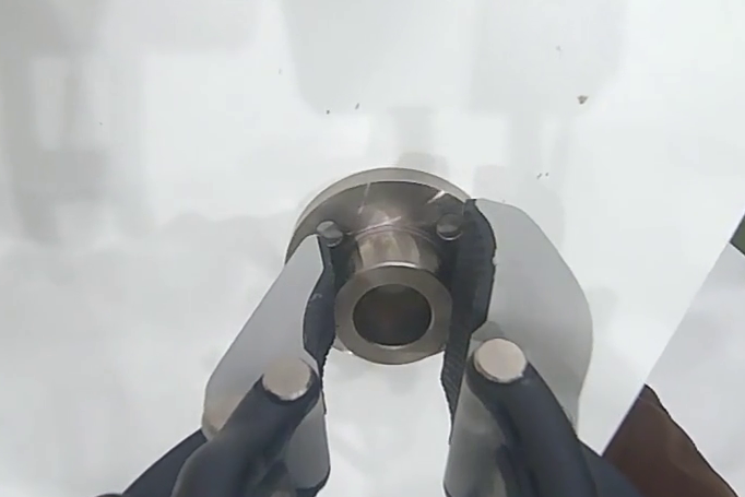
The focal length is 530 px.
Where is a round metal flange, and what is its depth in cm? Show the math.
Location: (391, 226)
Edges: (359, 356), (384, 168)
Size in the image = sqrt((384 - 359)^2 + (356 - 168)^2) = 190 px
Actual size: about 4.5 cm
Depth = focal length * actual size / size in the image = 530 * 4.5 / 190 = 12.6 cm
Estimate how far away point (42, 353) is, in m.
0.16
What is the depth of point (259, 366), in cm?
9.1
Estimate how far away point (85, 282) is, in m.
0.15
